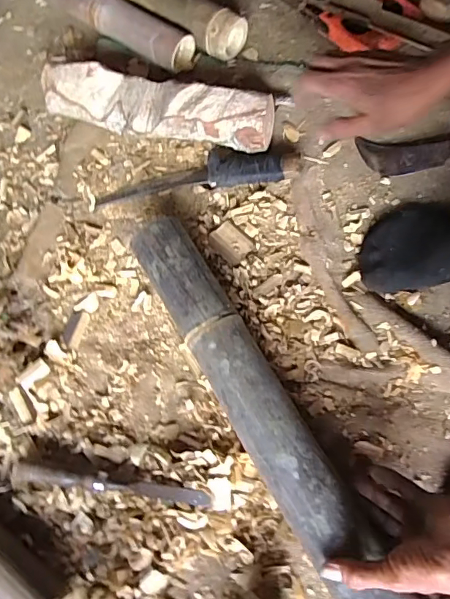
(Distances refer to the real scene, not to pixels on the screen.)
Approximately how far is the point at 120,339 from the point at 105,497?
0.19m

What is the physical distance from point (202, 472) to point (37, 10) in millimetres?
769

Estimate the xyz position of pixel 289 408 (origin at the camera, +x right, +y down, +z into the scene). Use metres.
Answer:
(0.069, 0.117, 0.506)

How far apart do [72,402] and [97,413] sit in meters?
0.04

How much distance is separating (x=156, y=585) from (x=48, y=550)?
13.3 cm

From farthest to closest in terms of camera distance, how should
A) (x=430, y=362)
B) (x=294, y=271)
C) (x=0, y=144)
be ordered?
(x=0, y=144) → (x=294, y=271) → (x=430, y=362)

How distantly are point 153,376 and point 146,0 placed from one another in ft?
1.79

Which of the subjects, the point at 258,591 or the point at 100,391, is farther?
the point at 100,391

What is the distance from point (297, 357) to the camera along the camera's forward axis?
57.7cm

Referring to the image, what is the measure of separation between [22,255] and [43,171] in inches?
5.31

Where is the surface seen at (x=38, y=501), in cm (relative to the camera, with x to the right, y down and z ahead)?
(-21.8, 23.6, 55.2)

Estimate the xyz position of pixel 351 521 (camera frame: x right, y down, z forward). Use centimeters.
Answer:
(12.4, 21.8, 46.3)

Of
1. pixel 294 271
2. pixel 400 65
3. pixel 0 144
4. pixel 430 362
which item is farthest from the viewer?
pixel 0 144

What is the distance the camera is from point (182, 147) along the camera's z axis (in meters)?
0.68

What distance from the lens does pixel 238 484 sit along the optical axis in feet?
1.75

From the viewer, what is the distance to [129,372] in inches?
23.36

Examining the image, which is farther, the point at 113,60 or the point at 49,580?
the point at 113,60

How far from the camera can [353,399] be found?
0.56m

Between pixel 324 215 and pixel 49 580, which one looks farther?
pixel 324 215

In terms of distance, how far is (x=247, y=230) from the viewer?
2.078ft

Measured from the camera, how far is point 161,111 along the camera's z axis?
0.63 meters

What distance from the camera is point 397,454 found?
1.769 ft

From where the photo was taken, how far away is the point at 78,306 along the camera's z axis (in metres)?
0.62
